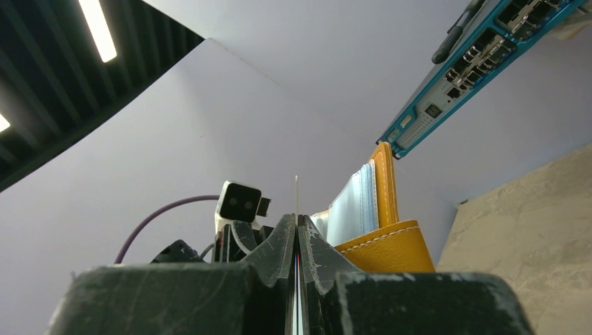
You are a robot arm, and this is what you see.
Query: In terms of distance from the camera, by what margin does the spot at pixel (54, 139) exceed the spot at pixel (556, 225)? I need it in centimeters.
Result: 121.7 cm
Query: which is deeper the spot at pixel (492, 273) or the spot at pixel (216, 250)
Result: the spot at pixel (492, 273)
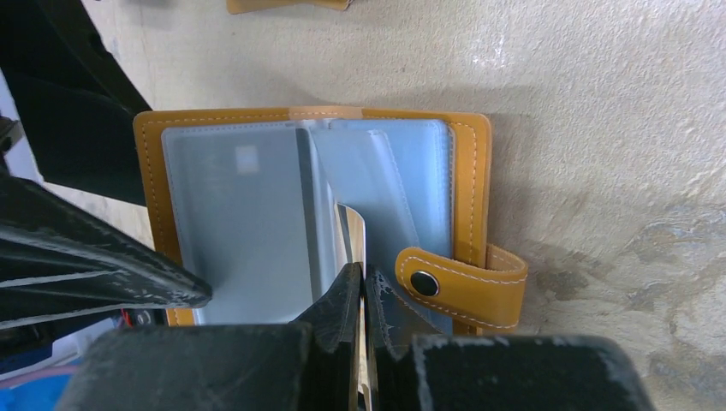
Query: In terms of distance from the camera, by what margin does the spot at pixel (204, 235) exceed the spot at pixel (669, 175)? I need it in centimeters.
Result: 4.3 cm
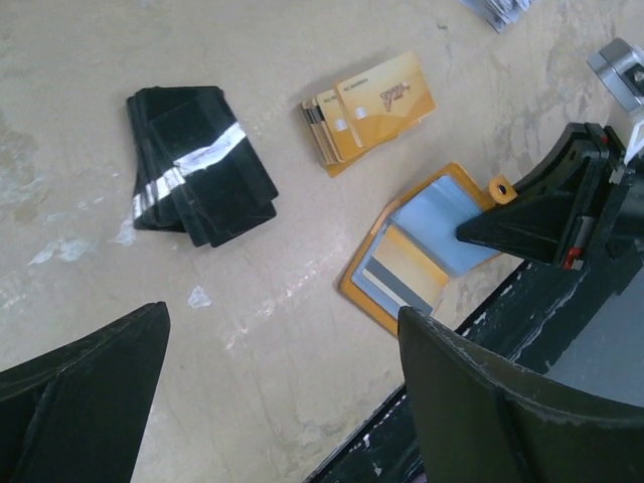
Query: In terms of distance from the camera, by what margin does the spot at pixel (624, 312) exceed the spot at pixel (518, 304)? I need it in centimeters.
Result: 7.9 cm
